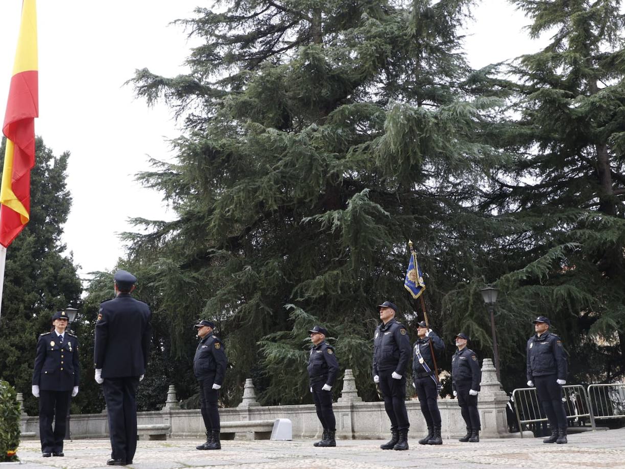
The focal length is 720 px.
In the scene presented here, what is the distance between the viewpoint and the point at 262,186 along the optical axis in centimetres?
1723

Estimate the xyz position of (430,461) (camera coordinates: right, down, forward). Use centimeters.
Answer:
(107, 206, 651)

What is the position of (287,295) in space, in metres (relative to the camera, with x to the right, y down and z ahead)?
(-0.67, 1.61, 19.01)

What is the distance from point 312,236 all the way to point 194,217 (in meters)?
3.28

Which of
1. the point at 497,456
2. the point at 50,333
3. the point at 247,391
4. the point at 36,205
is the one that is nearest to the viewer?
the point at 497,456

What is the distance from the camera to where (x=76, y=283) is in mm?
28145

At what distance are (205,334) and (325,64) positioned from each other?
1044 cm

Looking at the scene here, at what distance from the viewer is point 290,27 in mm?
22154

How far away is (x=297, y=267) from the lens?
1906 cm

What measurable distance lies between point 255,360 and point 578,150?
11.2 metres

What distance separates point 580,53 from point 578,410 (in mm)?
11325

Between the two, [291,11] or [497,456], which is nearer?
[497,456]

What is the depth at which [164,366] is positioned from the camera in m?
25.3

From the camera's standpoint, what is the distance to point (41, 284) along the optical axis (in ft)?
88.8

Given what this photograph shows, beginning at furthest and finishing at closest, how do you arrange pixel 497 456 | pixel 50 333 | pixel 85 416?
pixel 85 416
pixel 50 333
pixel 497 456

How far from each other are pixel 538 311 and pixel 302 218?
6.39m

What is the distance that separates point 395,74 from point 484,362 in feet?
30.3

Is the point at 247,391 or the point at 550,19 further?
the point at 550,19

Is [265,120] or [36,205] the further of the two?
[36,205]

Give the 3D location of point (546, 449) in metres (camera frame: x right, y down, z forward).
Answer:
(2.62, 2.40, 8.04)

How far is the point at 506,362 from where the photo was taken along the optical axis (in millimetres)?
18483

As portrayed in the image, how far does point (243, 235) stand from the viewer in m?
20.2

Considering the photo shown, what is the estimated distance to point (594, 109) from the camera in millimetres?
19553
